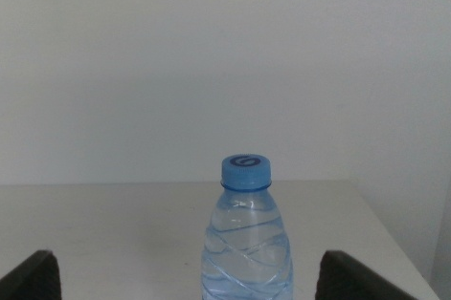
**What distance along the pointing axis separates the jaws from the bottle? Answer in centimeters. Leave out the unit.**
13.7

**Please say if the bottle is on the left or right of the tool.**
right

